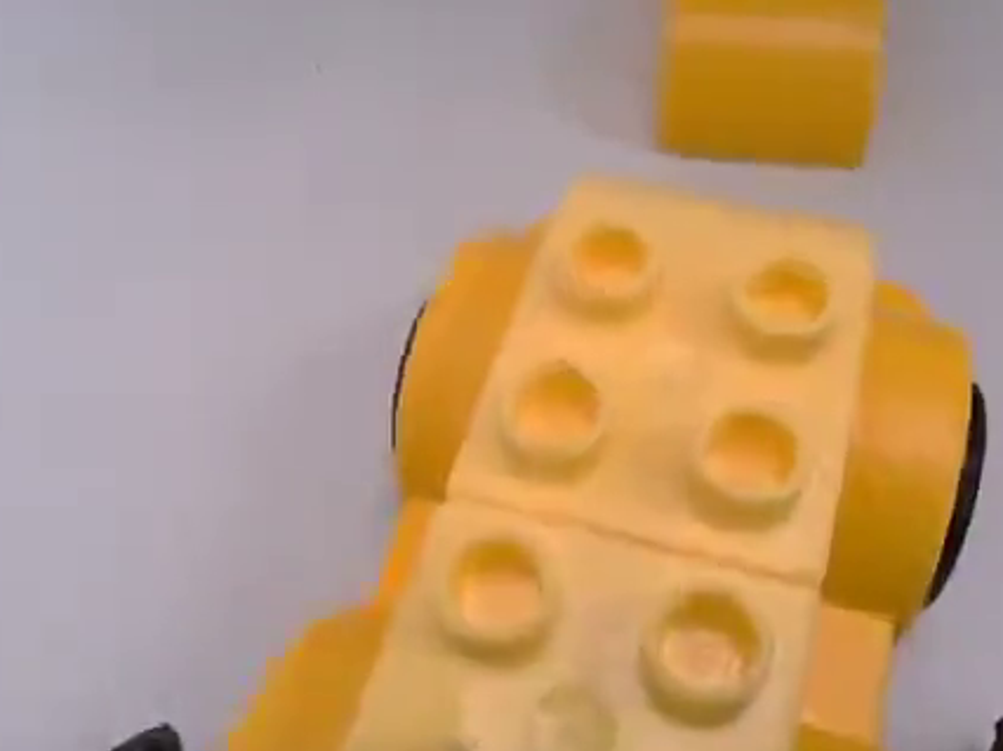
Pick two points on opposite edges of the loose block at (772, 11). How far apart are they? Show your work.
Physical size: about 3.1 cm
Edge pixels: (669, 4), (883, 19)
Size in pixels = sqrt((883 - 669)^2 + (19 - 4)^2) = 215 px
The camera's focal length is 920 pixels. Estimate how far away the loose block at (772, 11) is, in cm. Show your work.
Distance from the camera = focal length * physical size / size in pixels = 920 * 3.1 / 215 = 13.3 cm
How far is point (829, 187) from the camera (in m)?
0.144
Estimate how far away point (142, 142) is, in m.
0.154
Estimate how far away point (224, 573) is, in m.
0.116
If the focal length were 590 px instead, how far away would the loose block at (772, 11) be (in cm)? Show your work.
Distance from the camera = focal length * physical size / size in pixels = 590 * 3.1 / 215 = 8.5 cm
